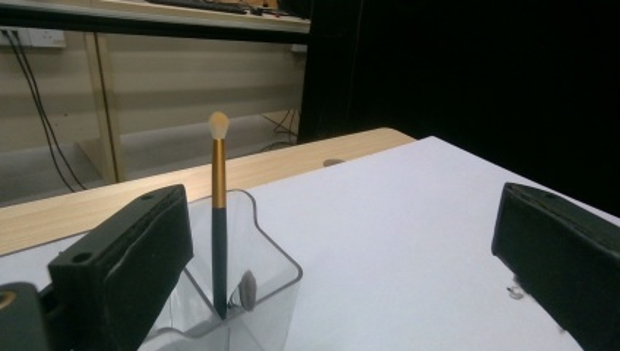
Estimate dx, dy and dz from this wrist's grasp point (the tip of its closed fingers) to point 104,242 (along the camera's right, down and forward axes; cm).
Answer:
(-5.0, 0.6, -5.2)

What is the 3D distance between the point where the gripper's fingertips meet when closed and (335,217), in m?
0.237

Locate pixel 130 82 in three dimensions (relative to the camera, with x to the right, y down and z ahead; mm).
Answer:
(-707, -366, 1245)

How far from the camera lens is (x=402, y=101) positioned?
1379 millimetres

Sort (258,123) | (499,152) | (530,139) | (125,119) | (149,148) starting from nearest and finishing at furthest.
1. (530,139)
2. (499,152)
3. (125,119)
4. (149,148)
5. (258,123)

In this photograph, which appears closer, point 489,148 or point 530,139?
point 530,139

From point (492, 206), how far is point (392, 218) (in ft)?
0.553

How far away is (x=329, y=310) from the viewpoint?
240 millimetres

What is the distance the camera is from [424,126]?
1.328 meters

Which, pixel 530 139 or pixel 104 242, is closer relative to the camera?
pixel 104 242

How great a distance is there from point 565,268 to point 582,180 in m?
1.177

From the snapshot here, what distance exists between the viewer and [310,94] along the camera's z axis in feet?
4.655

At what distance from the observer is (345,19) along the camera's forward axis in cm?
133.2

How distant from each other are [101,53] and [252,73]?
2.277ft

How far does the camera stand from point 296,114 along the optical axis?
210.2 centimetres

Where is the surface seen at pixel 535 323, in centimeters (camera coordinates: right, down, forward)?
(19.2, 12.7, 26.6)

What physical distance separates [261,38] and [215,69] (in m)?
0.454

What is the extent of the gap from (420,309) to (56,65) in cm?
129.9

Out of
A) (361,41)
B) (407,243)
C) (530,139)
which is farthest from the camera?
(361,41)

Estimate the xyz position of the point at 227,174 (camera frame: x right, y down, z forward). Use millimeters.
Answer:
(-109, 0, 423)

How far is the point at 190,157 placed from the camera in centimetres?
170.6

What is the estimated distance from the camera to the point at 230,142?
1.920m

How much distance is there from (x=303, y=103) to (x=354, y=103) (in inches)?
11.55

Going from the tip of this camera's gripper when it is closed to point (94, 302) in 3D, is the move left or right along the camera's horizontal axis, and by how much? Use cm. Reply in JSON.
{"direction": "left", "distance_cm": 4.8}

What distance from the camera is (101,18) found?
0.777 m

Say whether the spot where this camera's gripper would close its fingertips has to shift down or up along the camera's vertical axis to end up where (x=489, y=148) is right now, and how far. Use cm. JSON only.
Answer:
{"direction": "up", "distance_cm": 10.3}

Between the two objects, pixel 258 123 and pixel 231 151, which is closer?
pixel 231 151
